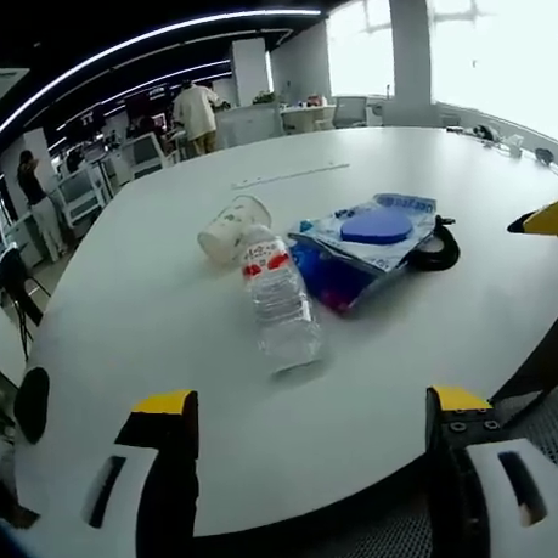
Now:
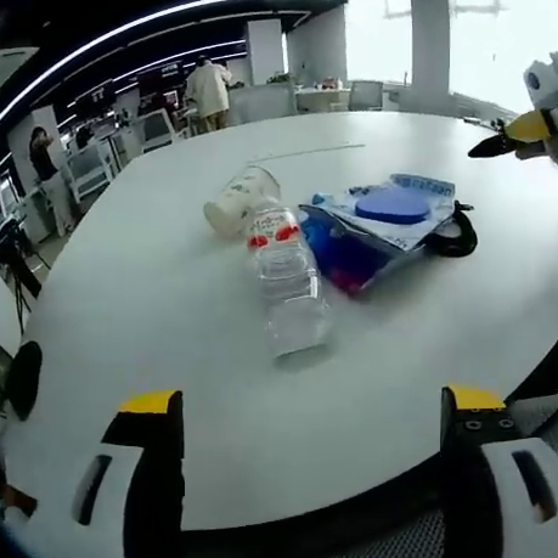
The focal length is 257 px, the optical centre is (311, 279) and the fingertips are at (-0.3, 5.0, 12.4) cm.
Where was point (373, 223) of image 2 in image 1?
[357, 246]
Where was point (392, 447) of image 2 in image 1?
[384, 450]
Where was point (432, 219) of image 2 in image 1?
[413, 237]
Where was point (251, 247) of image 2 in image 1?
[245, 275]
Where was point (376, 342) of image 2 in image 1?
[365, 356]
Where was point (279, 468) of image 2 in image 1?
[283, 473]
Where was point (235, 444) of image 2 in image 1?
[241, 453]
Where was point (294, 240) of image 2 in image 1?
[285, 267]
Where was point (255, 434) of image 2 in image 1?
[259, 444]
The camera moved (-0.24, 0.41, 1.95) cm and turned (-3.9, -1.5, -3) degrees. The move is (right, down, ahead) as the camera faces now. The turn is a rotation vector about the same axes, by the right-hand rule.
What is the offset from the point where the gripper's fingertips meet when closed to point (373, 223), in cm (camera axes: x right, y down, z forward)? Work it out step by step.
Same point in image 1: (357, 246)
Lens distortion: small
Corrected for the turn = (357, 246) rotated by (3.9, 1.5, 3) degrees = (367, 231)
Shift in y = 231 - 223 = 8 px, too small to triangulate
Depth by eye ≈ 22.7 cm
Right of the camera ≈ 5.6 cm
Down from the camera ≈ -5.1 cm
From the fingertips = (right, down, depth) - fingertips = (5.6, -5.1, 22.7) - (-0.3, 5.0, 12.4) = (5.9, -10.1, 10.3) cm
Between the fingers? no
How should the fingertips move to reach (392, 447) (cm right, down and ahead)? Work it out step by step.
Same point in image 1: (384, 450)
Lens distortion: too large to triangulate
Depth by eye ≈ 13.5 cm
Right of the camera ≈ 5.2 cm
Down from the camera ≈ 10.9 cm
From the fingertips = (right, down, depth) - fingertips = (5.2, 10.9, 13.5) - (-0.3, 5.0, 12.4) = (5.5, 5.9, 1.1) cm
Between the fingers? no
